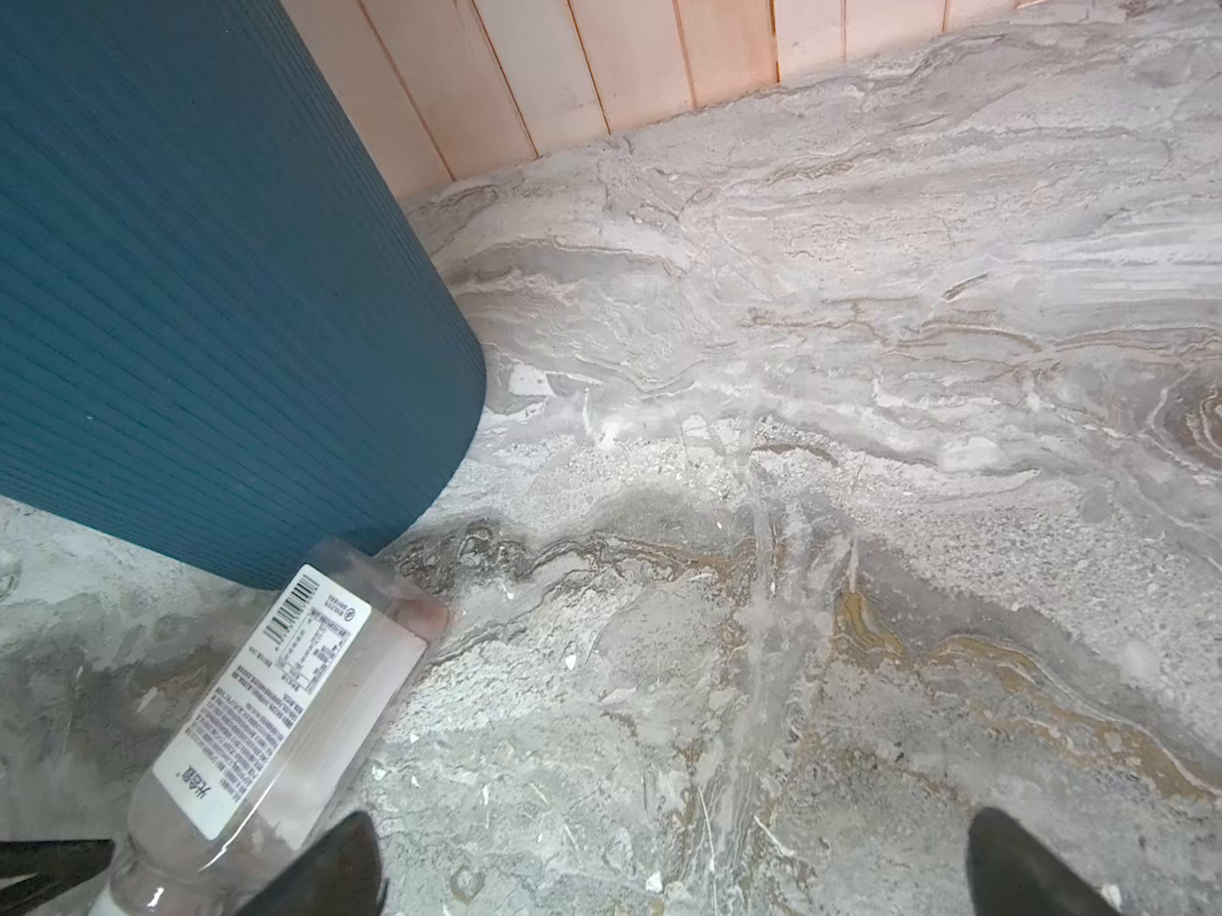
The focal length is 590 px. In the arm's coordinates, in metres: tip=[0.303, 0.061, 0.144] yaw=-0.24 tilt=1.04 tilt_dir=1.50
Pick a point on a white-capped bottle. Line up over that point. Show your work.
White-capped bottle: at (238, 790)
Where the gripper would land: (772, 869)
Error right in the image: about -0.190 m
Error up in the image: about 0.026 m
Image right, in the arm's axes = (cos(yaw), sin(yaw)) = (cos(-0.24), sin(-0.24)) = (0.971, -0.238)
Image up, in the arm's axes = (-sin(yaw), cos(yaw)) = (0.238, 0.971)
Move = error right * image right + error up * image up = -0.190 * (0.971, -0.238) + 0.026 * (0.238, 0.971) = (-0.178, 0.070) m
New position = tip + move = (0.303, 0.061) + (-0.178, 0.070) = (0.125, 0.131) m
Length of the move = sqrt((-0.178)^2 + 0.070^2) = 0.191 m
Lined up to begin with (within 0.02 m)? 0.191 >= 0.02, so no
